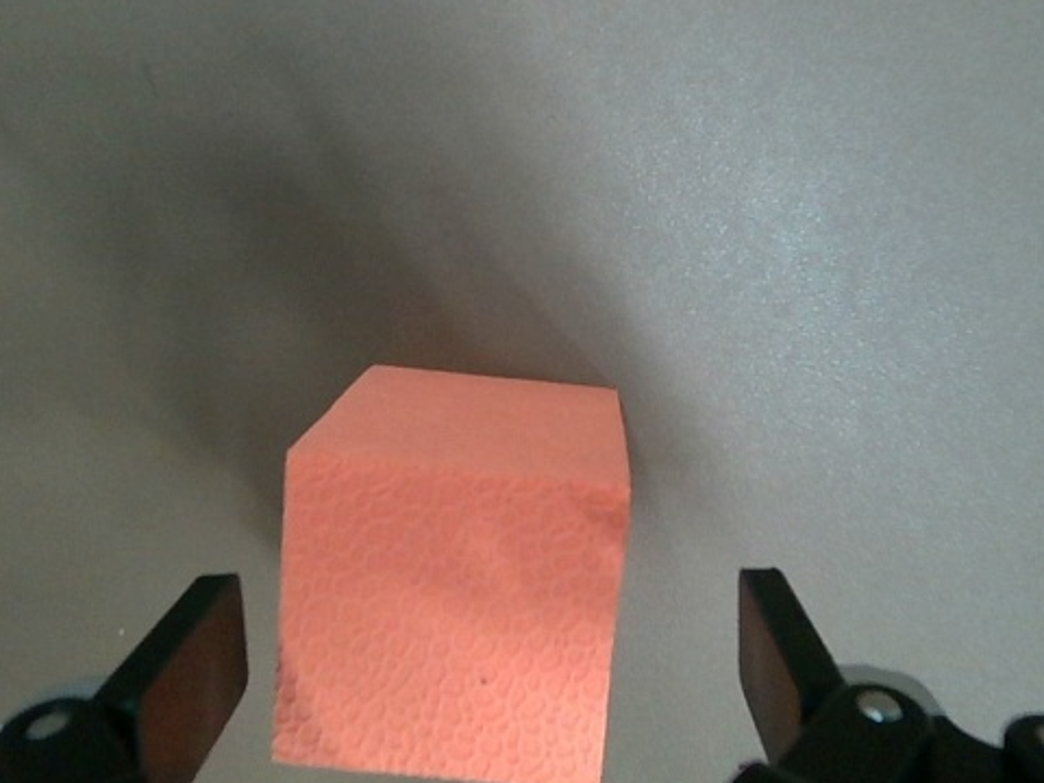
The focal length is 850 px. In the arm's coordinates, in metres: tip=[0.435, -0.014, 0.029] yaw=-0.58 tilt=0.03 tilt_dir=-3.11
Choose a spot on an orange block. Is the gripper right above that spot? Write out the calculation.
Orange block: at (460, 505)
Going straight down, the gripper lands at: (493, 581)
Error right in the image ≈ -0.003 m
Error up in the image ≈ 0.025 m
Image right, in the arm's axes = (cos(yaw), sin(yaw)) = (cos(-0.58), sin(-0.58)) = (0.836, -0.548)
Image up, in the arm's axes = (-sin(yaw), cos(yaw)) = (0.548, 0.836)
Move = error right × image right + error up × image up = -0.003 × (0.836, -0.548) + 0.025 × (0.548, 0.836) = (0.011, 0.023) m
Goal = tip + move = (0.435, -0.014) + (0.011, 0.023) = (0.446, 0.009) m
Length of the move = √(0.011² + 0.023²) = 0.025 m
Lined up (within 0.02 m)? 0.025 ≥ 0.02, so no
